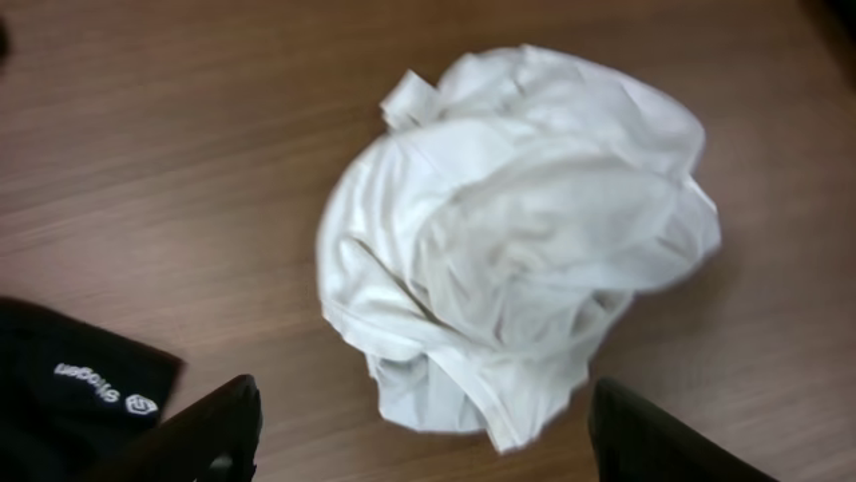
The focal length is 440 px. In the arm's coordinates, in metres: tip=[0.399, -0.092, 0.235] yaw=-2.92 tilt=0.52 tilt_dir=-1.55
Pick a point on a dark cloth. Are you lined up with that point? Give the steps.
Dark cloth: at (87, 380)
Going straight down, the gripper lands at: (392, 303)
Gap right in the picture ≈ -0.217 m
Gap up in the picture ≈ -0.058 m
Picture right, in the arm's axes = (cos(yaw), sin(yaw)) = (cos(-2.92), sin(-2.92)) = (-0.976, -0.220)
Picture up, in the arm's axes = (-sin(yaw), cos(yaw)) = (0.220, -0.976)
Move = gap right · picture right + gap up · picture up = -0.217 · (-0.976, -0.220) + (-0.058) · (0.220, -0.976) = (0.199, 0.104) m
Target = tip + move = (0.399, -0.092) + (0.199, 0.104) = (0.598, 0.012) m
Length of the move = √(0.199² + 0.104²) = 0.225 m
Lined up (within 0.02 m)? 0.225 ≥ 0.02, so no
